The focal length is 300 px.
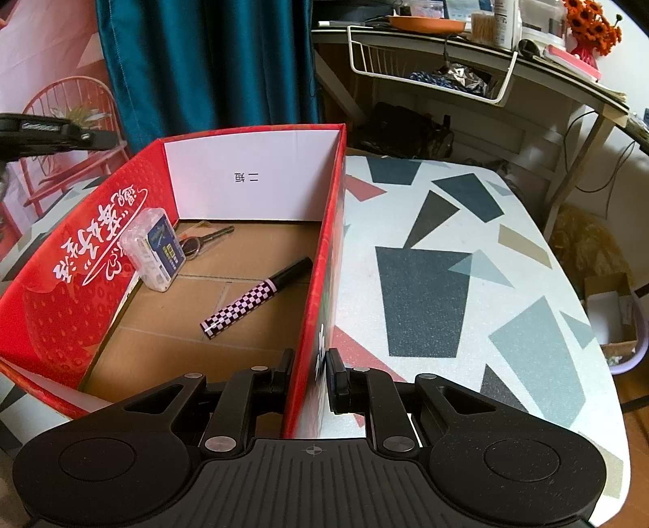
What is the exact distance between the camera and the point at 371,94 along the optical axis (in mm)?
955

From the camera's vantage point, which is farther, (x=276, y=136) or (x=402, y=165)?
(x=402, y=165)

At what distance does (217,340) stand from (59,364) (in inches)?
5.83

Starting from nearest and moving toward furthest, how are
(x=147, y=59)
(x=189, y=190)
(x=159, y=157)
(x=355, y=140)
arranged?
(x=159, y=157)
(x=189, y=190)
(x=147, y=59)
(x=355, y=140)

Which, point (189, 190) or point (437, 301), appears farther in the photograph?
point (189, 190)

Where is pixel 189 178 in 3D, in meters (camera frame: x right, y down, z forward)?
(-0.149, -0.128, 0.331)

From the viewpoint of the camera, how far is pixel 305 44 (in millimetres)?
510

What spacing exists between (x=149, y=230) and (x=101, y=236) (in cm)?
5.1

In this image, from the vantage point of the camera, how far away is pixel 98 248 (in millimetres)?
232

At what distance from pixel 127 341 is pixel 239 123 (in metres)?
0.473

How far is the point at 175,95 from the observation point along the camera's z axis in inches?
17.59

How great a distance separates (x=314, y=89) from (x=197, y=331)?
0.614 m

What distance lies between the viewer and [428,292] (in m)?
0.287

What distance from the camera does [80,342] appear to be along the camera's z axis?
20.9cm

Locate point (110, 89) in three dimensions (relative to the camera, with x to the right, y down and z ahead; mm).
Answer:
(-718, -691, 729)

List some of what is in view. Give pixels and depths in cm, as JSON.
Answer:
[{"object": "patterned table", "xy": [446, 260], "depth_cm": 31.7}]

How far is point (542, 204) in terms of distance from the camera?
2.810ft

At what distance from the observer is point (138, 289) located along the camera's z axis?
0.295m
